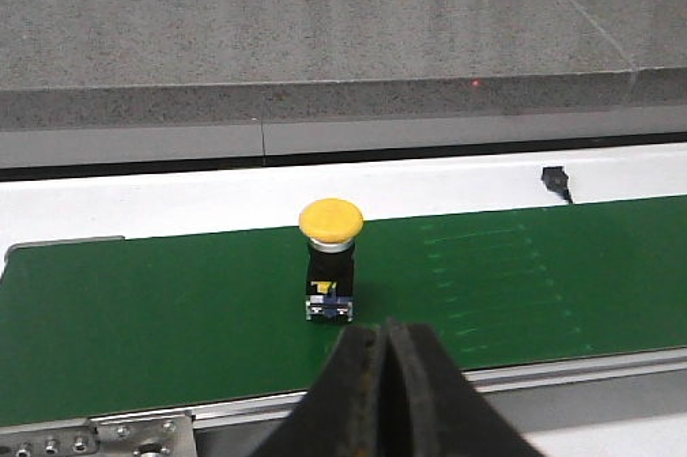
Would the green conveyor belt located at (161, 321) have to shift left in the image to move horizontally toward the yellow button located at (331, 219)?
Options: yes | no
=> no
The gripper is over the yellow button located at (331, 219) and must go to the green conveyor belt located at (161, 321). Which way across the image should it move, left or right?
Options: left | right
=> left
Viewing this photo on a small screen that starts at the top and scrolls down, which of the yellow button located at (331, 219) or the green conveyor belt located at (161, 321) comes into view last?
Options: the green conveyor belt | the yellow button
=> the green conveyor belt
